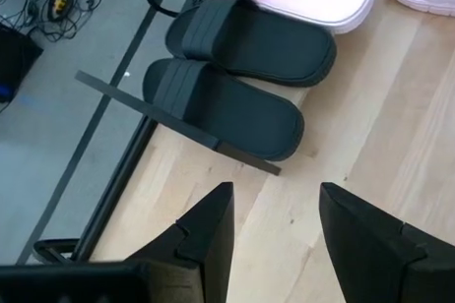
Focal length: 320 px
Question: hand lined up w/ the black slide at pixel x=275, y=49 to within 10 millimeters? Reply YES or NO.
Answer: NO.

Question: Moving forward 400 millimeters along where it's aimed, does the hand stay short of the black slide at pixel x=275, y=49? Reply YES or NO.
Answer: NO.

